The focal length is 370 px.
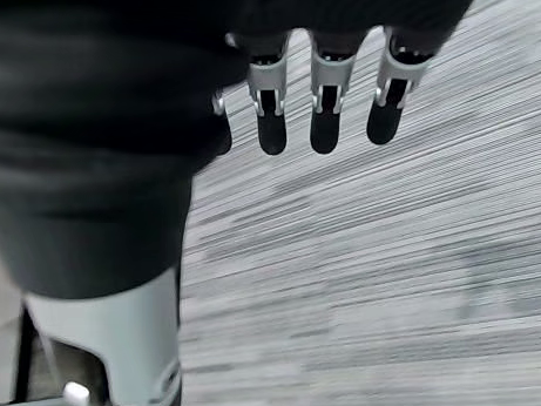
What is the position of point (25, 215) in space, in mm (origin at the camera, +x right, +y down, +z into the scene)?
(-35, 2, 51)

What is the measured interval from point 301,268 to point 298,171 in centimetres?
18.3

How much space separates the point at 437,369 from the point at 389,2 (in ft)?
1.80

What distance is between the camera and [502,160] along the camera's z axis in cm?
53.7

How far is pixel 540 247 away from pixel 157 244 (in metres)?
0.56

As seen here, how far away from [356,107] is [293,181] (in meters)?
0.17

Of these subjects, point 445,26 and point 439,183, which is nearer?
point 445,26

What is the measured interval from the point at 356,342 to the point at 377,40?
52.6cm

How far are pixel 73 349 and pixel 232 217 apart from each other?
693 millimetres

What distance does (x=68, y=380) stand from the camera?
7.2cm

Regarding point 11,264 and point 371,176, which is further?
point 371,176

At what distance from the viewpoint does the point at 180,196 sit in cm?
6.7

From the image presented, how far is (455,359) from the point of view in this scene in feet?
1.63

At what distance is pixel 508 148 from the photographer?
1.758 feet

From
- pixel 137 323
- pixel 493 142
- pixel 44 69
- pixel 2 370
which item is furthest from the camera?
pixel 2 370

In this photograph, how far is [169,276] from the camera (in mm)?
71

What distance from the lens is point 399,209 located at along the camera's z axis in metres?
0.59

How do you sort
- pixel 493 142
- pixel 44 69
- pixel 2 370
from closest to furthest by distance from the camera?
pixel 44 69, pixel 493 142, pixel 2 370

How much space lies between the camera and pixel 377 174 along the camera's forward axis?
0.62 meters

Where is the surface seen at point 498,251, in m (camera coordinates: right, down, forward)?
(0.307, 0.066, 0.507)

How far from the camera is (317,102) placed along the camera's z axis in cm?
15.8

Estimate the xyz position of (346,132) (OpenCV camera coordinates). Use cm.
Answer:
(13.8, -12.7, 67.6)

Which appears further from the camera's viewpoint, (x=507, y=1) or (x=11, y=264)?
(x=507, y=1)
